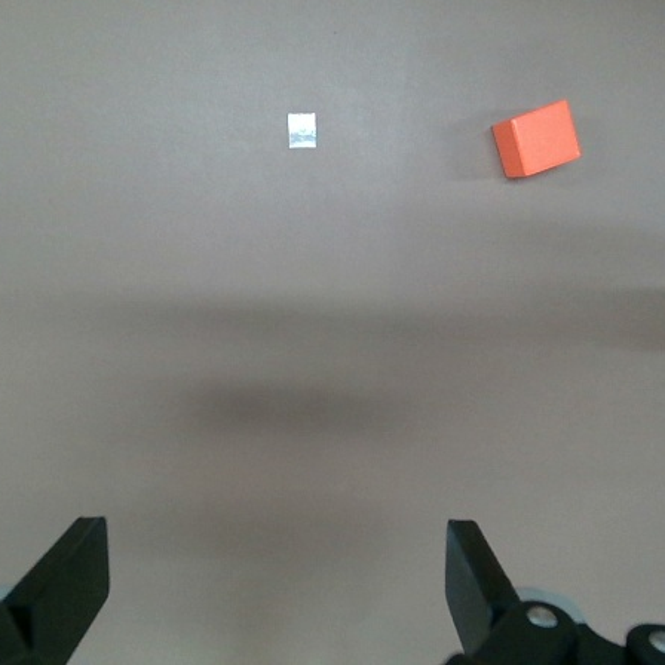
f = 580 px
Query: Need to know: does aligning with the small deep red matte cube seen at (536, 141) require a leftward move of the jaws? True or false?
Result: False
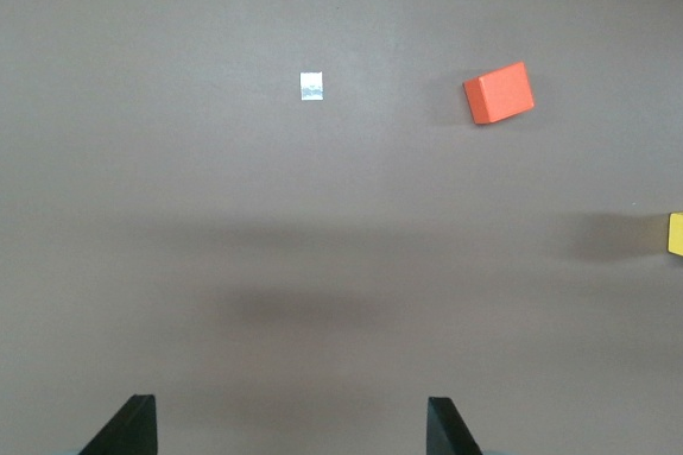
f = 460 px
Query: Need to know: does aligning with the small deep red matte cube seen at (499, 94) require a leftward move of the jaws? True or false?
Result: False
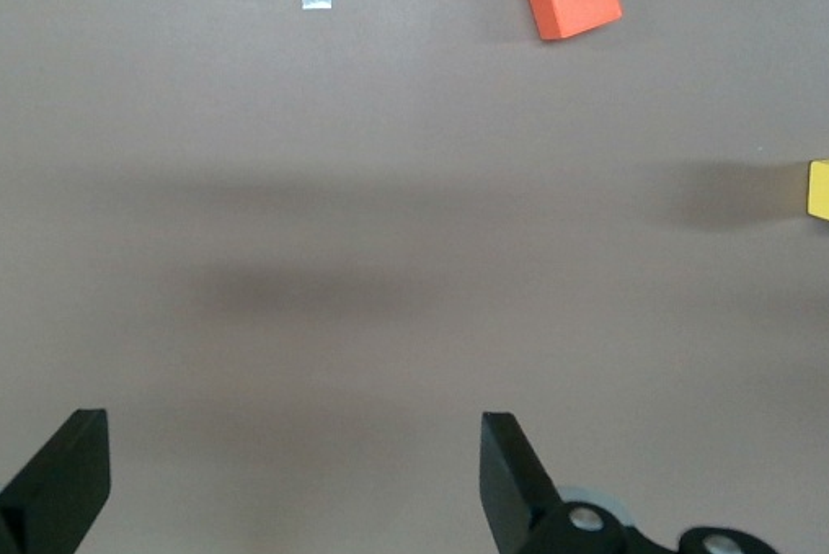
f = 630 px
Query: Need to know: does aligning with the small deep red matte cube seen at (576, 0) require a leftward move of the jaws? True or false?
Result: False
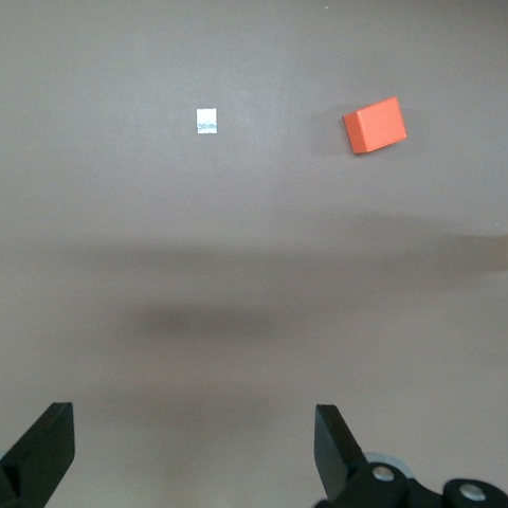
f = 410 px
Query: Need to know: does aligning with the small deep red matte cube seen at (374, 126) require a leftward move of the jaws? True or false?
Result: False
